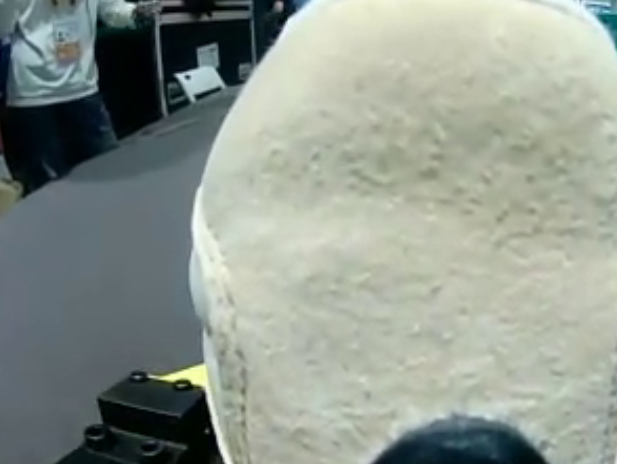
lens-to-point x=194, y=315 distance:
20 centimeters
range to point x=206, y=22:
215 centimeters
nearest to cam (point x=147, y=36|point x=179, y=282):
point x=179, y=282
